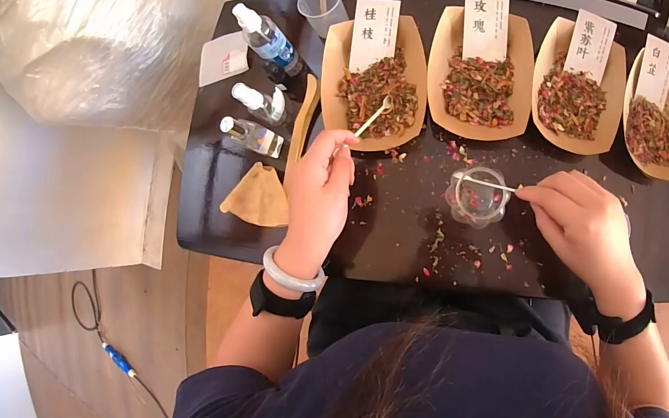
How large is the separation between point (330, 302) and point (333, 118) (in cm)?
23.9

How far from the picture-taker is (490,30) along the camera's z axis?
0.361 m

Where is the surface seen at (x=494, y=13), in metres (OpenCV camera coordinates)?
(0.184, -0.243, 0.351)

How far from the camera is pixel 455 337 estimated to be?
0.236 meters

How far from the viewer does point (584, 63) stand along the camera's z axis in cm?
33.3

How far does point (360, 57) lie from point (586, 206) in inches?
12.44

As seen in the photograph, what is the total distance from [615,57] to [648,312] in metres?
0.317

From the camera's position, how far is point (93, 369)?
4.384 feet

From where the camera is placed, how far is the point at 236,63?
18.57 inches

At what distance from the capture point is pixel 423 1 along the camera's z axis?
0.407m

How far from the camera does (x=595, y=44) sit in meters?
0.317

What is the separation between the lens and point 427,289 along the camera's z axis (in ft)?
1.283

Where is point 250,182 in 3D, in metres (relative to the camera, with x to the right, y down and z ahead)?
(-0.110, -0.033, 0.448)

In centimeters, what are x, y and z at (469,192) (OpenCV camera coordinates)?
(15.2, -1.9, 38.0)

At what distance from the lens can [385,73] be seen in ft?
1.332

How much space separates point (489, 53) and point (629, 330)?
354 mm

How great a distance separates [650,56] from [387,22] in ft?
1.156
